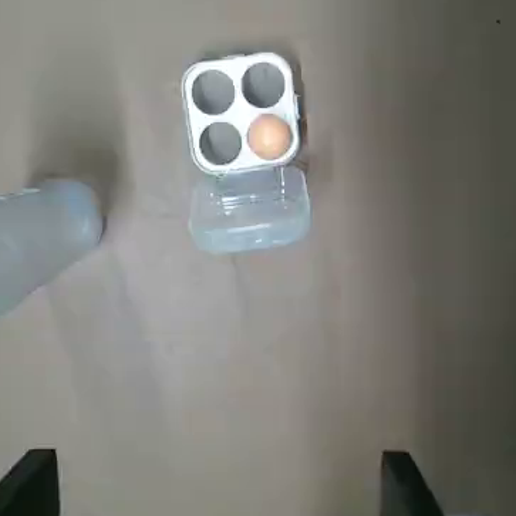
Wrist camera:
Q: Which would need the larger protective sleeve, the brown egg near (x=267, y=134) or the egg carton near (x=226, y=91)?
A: the egg carton
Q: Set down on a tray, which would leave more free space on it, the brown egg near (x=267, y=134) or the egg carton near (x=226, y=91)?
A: the brown egg
